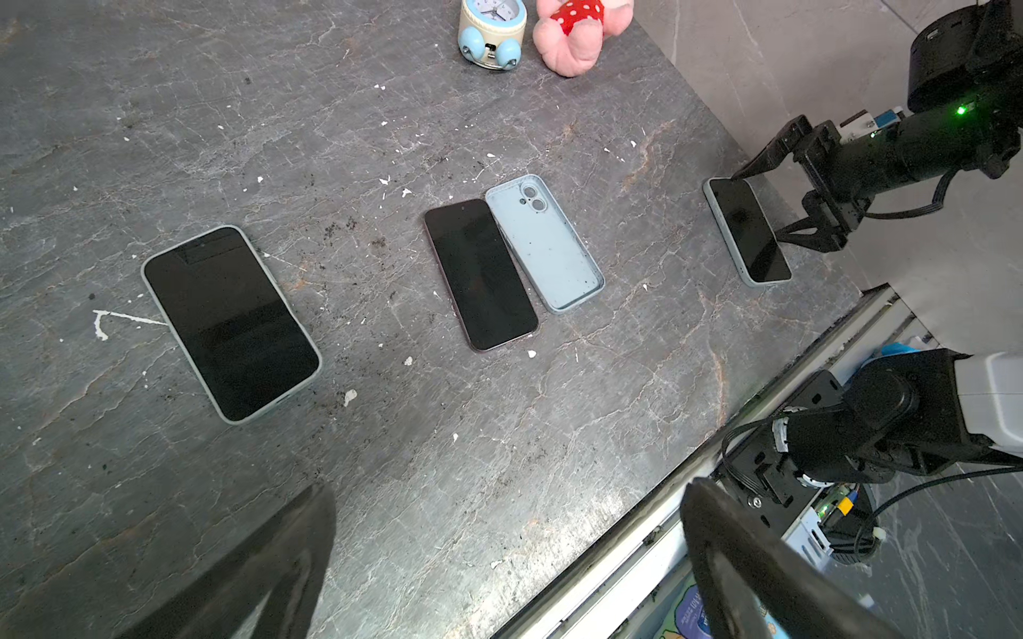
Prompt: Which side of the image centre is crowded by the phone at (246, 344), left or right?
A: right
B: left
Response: B

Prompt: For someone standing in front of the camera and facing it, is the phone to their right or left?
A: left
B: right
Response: B

